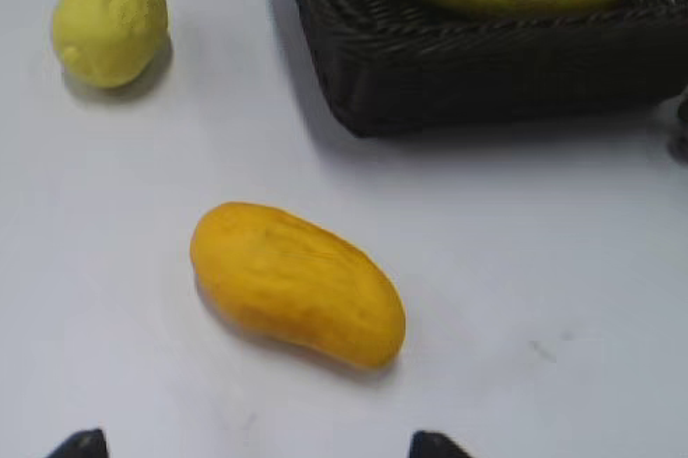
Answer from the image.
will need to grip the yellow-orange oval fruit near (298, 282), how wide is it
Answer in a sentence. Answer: Width-wise, the yellow-orange oval fruit near (298, 282) comes in at 6.1 cm.
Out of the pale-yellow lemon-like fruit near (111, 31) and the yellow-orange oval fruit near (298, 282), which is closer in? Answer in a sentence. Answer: Out of the pale-yellow lemon-like fruit near (111, 31) and the yellow-orange oval fruit near (298, 282), closest to the camera is the yellow-orange oval fruit.
